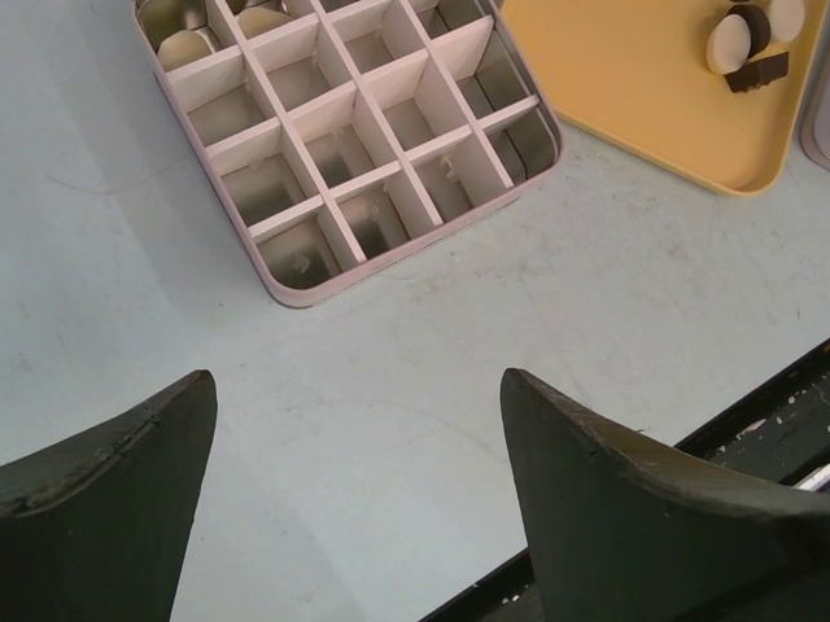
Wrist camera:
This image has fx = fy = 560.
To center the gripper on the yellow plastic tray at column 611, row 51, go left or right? My answer: right.
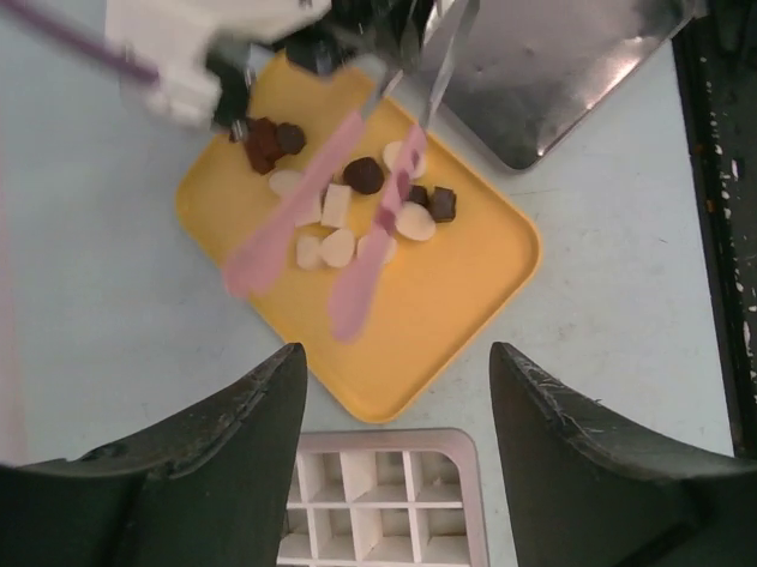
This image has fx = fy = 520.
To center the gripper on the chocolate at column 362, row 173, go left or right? My answer: left.
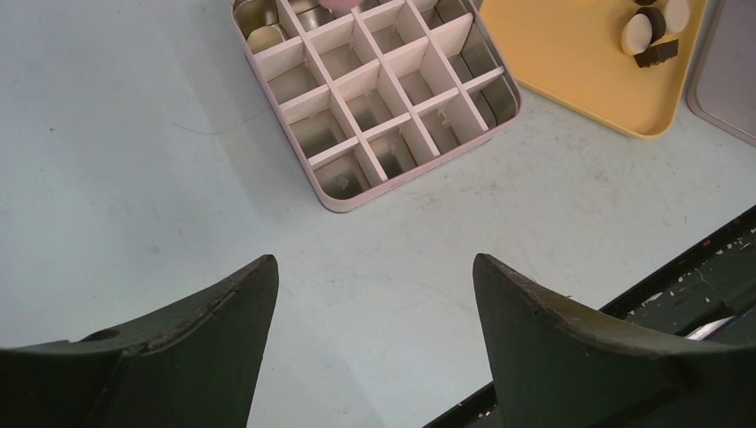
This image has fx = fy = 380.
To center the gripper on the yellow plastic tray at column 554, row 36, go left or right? My answer: right.
